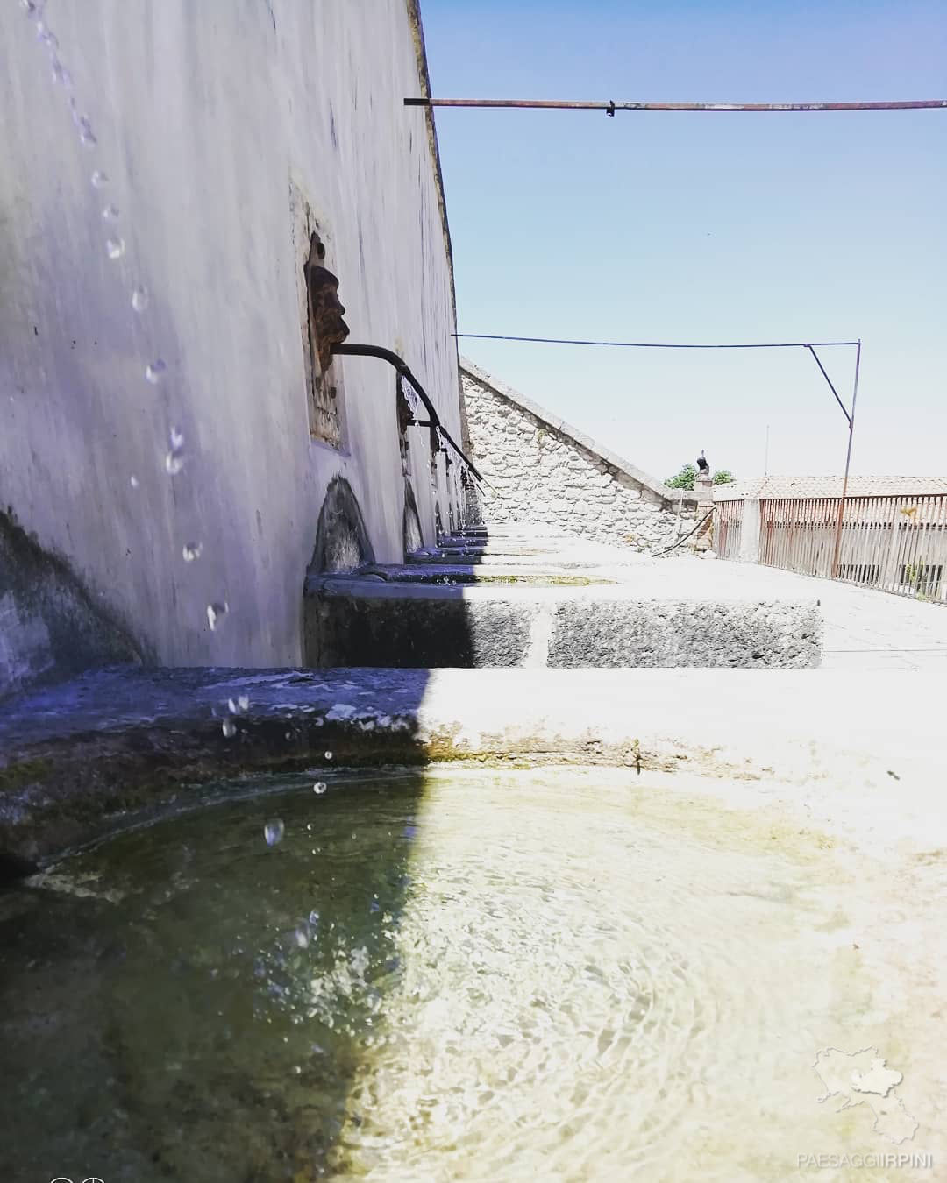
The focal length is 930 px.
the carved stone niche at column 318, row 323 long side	1.8 feet.
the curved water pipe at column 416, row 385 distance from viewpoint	6.6 feet.
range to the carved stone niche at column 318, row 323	6.4 feet.
